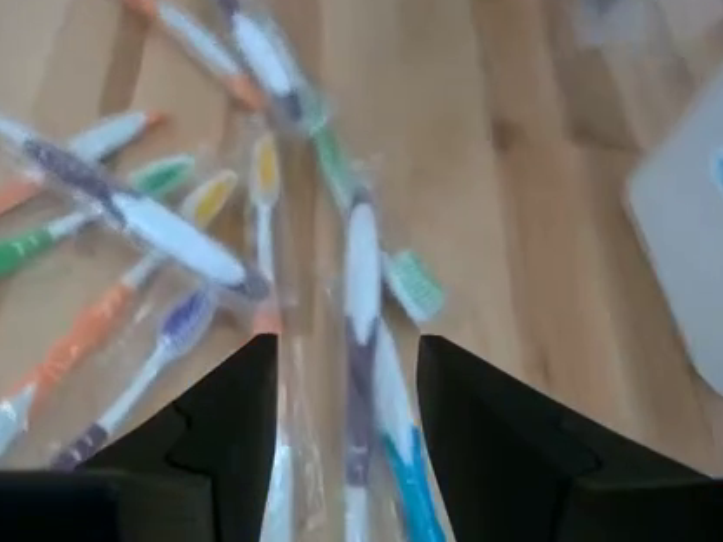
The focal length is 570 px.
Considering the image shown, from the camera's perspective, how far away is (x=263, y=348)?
97 millimetres

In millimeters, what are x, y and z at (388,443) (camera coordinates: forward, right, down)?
(206, 9, 62)

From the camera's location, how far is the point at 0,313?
19.8 cm

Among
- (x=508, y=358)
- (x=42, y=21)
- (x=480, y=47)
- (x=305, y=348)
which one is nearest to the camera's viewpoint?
(x=305, y=348)

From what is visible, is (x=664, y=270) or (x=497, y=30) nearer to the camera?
(x=664, y=270)

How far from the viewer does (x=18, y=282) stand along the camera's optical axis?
0.204 m

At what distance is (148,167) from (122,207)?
0.030m

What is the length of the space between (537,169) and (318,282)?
132 mm

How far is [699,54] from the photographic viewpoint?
362mm

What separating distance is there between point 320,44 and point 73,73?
12.6cm

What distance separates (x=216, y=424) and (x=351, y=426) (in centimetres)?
14.1

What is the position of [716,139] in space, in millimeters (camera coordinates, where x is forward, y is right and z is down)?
(238, 138, -52)

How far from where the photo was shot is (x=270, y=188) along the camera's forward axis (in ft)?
0.777

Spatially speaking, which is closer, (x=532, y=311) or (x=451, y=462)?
(x=451, y=462)

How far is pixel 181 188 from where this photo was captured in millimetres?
227

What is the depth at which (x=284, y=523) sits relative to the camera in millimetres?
187

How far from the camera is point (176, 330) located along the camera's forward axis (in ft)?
0.655

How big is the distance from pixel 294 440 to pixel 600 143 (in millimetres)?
222

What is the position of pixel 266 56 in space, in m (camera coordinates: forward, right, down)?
(0.255, -0.044, -0.099)

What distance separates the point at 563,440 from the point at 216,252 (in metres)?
0.158

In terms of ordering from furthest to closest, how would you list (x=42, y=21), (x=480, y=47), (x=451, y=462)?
1. (x=480, y=47)
2. (x=42, y=21)
3. (x=451, y=462)

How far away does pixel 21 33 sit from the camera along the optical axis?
25.7 cm
